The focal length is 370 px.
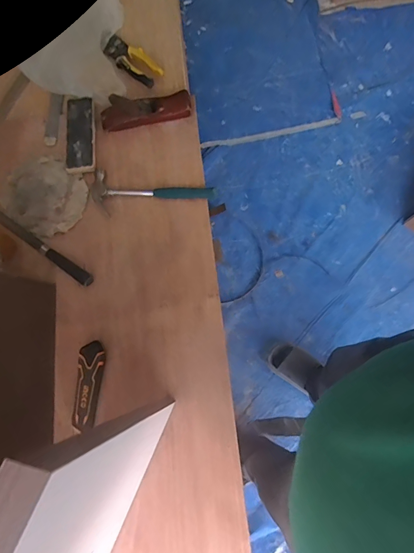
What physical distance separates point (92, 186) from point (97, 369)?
36.7 centimetres

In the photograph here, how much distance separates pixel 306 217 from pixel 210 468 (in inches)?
38.46

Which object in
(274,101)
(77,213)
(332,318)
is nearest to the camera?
(77,213)

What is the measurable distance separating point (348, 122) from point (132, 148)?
3.387ft

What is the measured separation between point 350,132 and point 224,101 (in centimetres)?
52.2

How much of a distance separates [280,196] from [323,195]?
158 millimetres

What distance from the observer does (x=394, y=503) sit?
0.688 ft

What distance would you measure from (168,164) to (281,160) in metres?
0.789

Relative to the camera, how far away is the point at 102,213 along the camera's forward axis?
75.5 centimetres

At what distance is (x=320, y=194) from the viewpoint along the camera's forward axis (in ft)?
4.507

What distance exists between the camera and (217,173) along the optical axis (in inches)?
56.75

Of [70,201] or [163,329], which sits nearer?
[163,329]

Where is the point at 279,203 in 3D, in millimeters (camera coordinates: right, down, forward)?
(273, -274, 1388)

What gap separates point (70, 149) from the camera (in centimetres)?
78.3

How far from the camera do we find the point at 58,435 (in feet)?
2.146

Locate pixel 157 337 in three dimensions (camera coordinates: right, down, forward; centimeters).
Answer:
(-9.4, 11.4, 69.2)

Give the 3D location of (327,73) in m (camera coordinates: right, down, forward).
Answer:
(0.494, -0.827, 1.502)

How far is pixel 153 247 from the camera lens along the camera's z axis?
738mm

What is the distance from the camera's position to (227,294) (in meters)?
1.322

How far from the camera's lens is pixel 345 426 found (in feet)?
0.921

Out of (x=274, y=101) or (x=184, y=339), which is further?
(x=274, y=101)

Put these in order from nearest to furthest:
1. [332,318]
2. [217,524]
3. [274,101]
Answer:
[217,524]
[332,318]
[274,101]

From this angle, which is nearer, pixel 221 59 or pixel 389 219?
pixel 389 219
